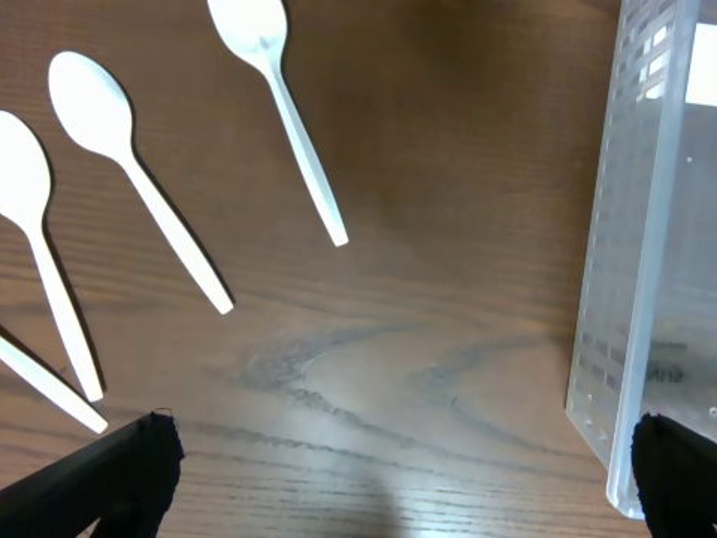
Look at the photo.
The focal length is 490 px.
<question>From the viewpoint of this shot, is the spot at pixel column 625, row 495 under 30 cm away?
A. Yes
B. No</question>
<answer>A</answer>
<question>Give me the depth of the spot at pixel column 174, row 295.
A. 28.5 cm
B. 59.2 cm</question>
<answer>A</answer>
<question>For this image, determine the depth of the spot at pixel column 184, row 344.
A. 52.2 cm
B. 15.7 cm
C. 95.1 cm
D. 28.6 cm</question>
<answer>D</answer>
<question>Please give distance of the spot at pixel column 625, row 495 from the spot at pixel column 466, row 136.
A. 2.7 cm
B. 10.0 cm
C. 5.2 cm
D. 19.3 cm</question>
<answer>D</answer>
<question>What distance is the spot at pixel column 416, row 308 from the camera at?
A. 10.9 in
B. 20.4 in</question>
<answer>A</answer>
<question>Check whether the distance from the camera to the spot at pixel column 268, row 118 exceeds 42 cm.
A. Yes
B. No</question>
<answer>B</answer>
